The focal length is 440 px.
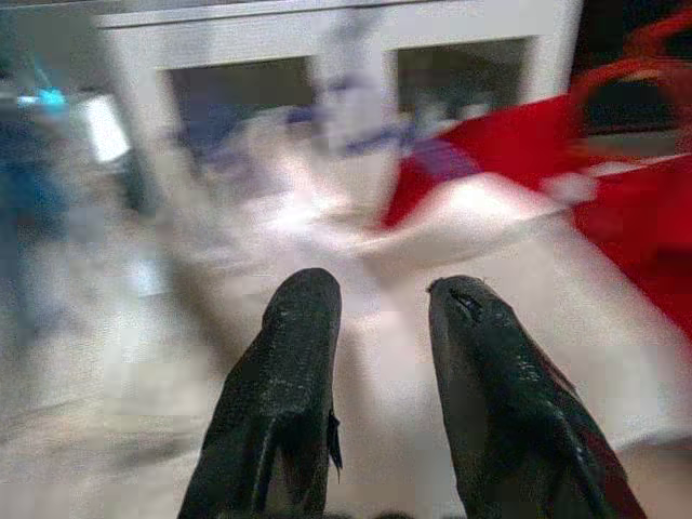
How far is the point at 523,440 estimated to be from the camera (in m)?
0.060

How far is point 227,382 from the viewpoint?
6.5 centimetres

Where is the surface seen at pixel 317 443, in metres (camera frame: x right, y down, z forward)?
(-0.004, 0.027, 0.065)

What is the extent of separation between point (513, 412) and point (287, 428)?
0.031 m

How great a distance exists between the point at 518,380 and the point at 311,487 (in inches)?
1.37

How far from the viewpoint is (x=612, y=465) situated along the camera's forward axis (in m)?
0.057

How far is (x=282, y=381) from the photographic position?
0.063 m

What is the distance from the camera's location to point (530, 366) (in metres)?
0.064

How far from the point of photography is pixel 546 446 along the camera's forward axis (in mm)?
58

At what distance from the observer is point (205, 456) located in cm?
5.8

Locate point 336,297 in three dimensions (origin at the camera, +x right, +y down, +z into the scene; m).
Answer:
(-0.002, 0.008, 0.089)

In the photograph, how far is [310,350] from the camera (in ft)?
0.223

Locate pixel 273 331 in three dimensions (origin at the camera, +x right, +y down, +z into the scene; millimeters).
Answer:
(-12, 12, 71)

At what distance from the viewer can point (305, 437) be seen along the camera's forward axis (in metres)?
0.062
